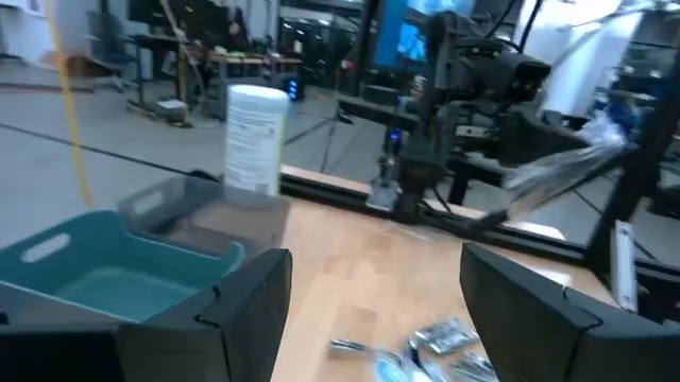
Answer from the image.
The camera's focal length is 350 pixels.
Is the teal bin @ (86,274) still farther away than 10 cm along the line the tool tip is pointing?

yep

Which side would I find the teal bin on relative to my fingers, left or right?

It's left for the teal bin.

